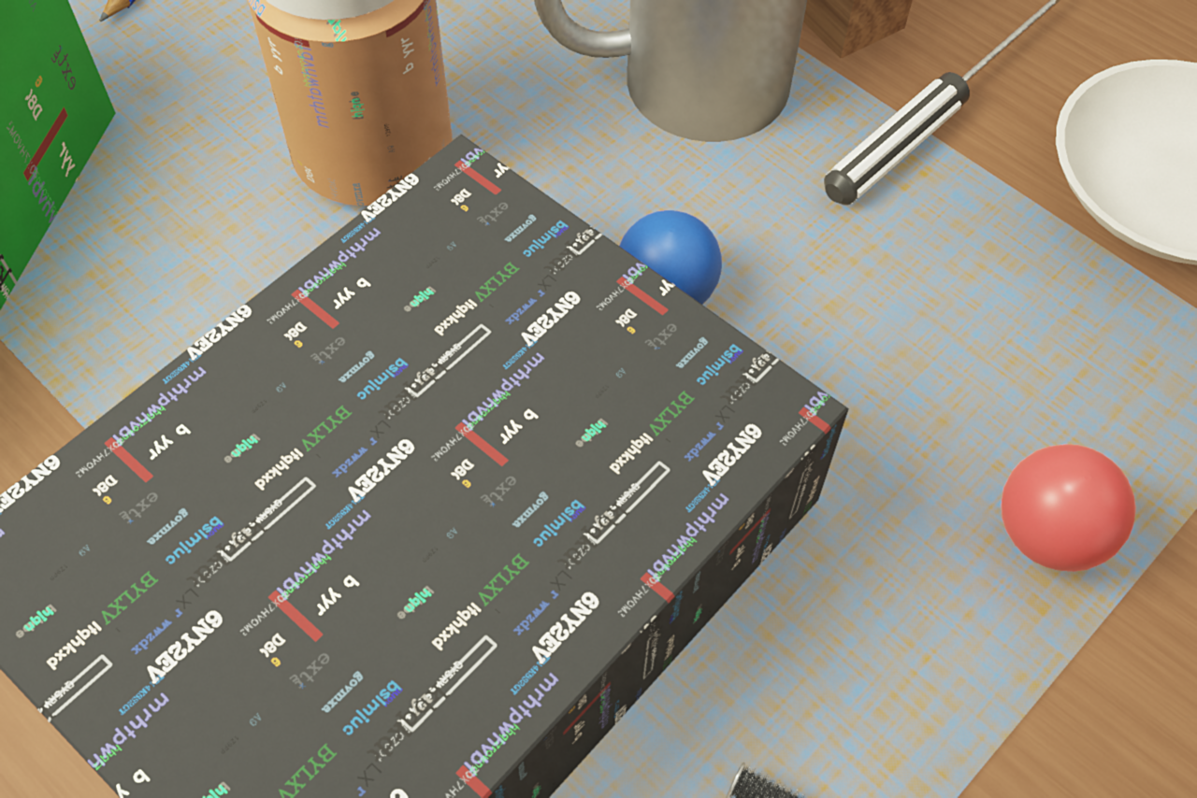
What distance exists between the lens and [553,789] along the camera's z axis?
0.386m

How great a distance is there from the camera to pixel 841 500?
442mm

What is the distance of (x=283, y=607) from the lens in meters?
0.356

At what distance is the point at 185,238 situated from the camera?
496 mm

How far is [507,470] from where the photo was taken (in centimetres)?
37.8

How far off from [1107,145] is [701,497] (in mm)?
255

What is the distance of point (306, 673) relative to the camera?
0.346 meters

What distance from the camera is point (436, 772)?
33.3 centimetres

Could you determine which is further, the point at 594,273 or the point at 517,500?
the point at 594,273

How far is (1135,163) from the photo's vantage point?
516 millimetres

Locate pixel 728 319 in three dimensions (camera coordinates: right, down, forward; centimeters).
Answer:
(4.7, -2.9, 48.0)

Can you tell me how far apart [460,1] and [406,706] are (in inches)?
13.06

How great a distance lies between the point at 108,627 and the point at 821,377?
247mm

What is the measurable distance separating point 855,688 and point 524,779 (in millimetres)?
115

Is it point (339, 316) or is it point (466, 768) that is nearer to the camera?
point (466, 768)

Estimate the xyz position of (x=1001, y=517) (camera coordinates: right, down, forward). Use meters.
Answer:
(0.132, 0.039, 0.440)

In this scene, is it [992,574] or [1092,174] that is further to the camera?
[1092,174]
